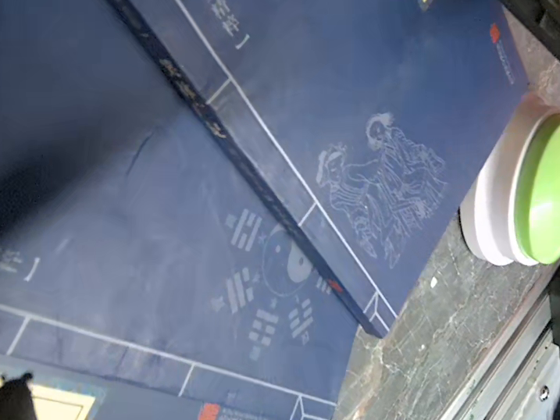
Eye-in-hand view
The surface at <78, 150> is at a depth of 0.119 m.
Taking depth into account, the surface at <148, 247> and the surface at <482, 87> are 0.146 m apart.
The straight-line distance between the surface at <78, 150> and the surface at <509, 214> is 0.198 m.
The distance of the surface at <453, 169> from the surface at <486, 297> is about 0.122 m.
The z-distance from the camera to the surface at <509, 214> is 0.246 m.
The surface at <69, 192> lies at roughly 0.120 m from the camera.
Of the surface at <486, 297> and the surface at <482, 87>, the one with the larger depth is the surface at <486, 297>.
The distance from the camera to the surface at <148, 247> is 0.137 m.
